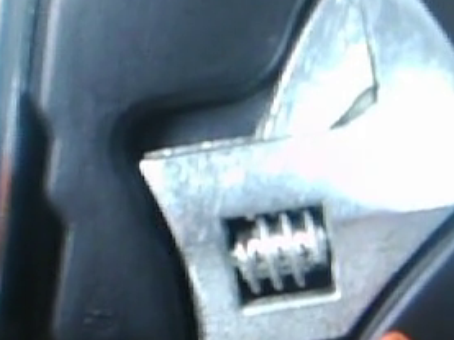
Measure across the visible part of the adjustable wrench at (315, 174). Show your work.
Actual span: about 4.6 cm
Edges: (194, 295), (449, 42)
Apparent span = sqrt((449 - 194)^2 + (295 - 42)^2) = 359 px
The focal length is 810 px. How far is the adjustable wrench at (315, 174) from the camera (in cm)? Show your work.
Depth = focal length * actual span / apparent span = 810 * 4.6 / 359 = 10.4 cm
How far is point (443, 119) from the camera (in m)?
0.10
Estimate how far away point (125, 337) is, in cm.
10.9
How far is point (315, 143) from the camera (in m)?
0.10
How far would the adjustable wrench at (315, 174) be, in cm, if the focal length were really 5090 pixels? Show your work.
Depth = focal length * actual span / apparent span = 5090 * 4.6 / 359 = 65.2 cm
